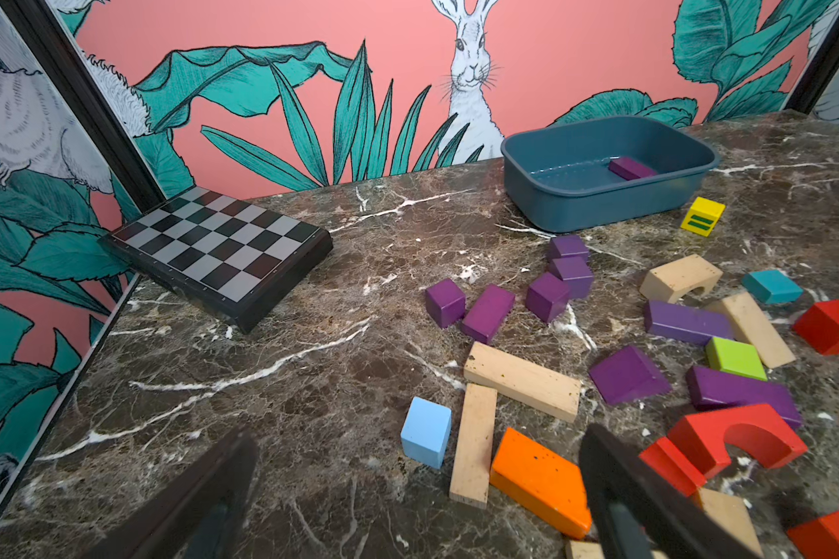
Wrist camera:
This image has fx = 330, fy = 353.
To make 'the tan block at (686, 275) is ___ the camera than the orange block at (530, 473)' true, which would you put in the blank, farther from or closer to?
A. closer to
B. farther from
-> B
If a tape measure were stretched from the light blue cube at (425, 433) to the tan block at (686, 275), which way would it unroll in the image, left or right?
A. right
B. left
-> A
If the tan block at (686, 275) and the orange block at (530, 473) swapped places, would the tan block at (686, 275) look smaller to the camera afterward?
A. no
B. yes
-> A
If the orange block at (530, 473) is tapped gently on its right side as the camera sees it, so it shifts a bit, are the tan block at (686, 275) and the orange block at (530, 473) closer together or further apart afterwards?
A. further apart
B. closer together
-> A
